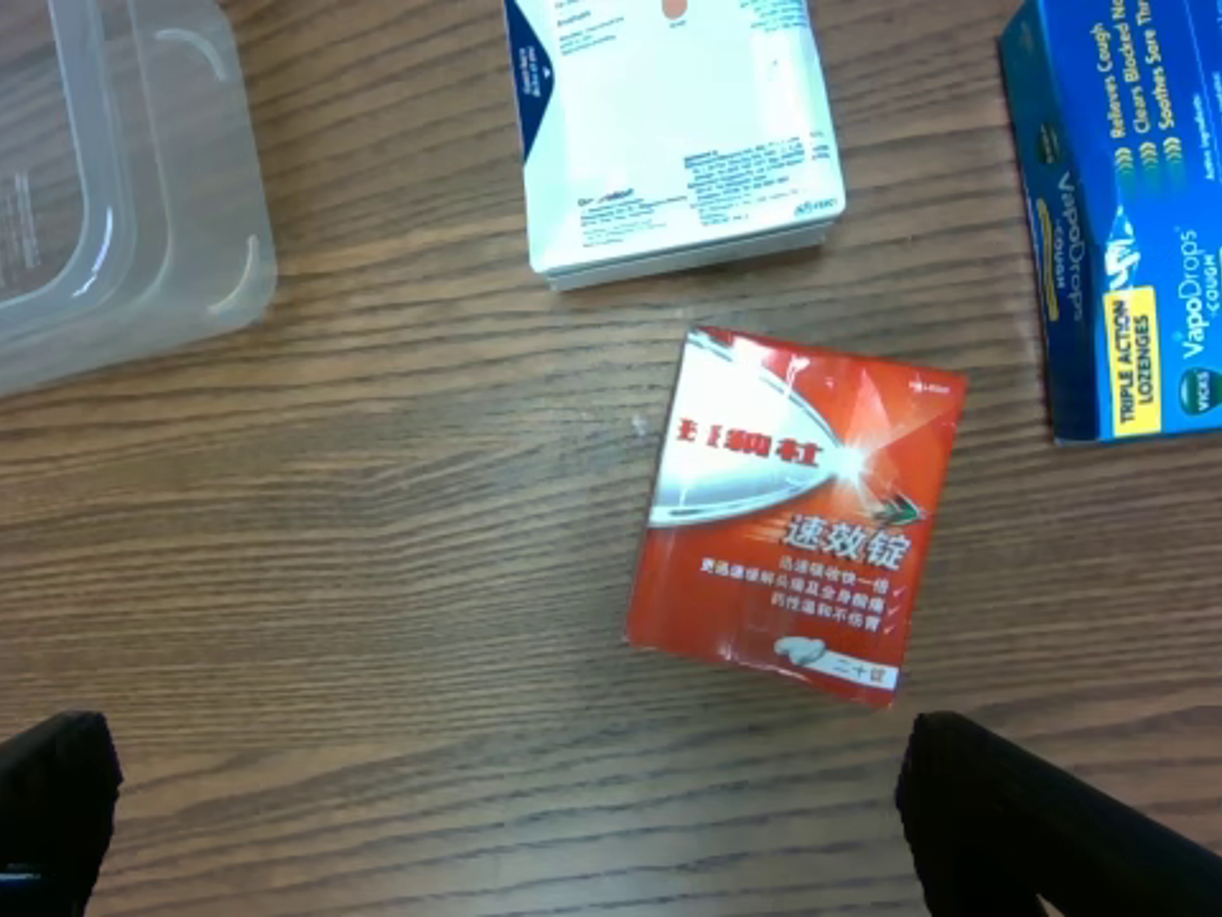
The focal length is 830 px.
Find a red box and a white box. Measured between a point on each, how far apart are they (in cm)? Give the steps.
Red box: at (785, 510), depth ≈ 21.0 cm
White box: at (678, 128), depth ≈ 20.9 cm
Difference in the image plane ≈ 10.1 cm
Depth difference = 21.0 − 20.9 = 0.1 cm
Total distance = √(difference in the image plane² + depth difference²) = √(10.1² + 0.1²) = 10.1 cm
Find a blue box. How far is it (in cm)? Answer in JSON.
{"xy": [1182, 207], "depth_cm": 18.7}
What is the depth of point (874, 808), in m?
0.238
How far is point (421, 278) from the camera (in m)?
0.266
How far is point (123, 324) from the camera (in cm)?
22.6
